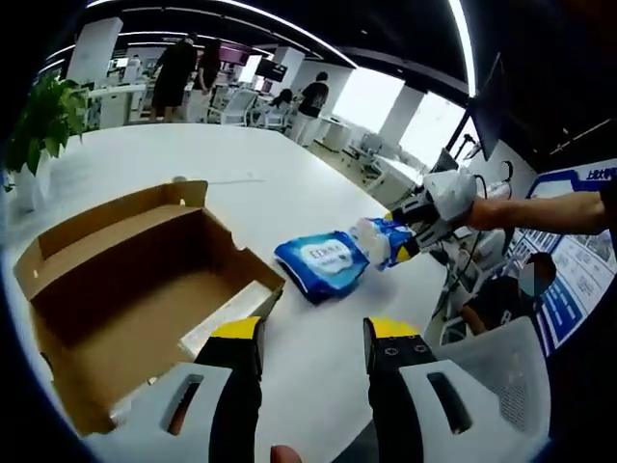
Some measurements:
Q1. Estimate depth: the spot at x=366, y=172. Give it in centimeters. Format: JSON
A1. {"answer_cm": 406.4}

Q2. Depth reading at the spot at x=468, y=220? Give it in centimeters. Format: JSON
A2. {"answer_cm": 26.5}

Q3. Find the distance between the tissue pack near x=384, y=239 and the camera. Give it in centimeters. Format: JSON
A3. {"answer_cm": 30.9}

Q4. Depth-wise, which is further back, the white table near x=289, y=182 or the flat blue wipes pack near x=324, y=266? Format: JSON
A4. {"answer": "white table"}

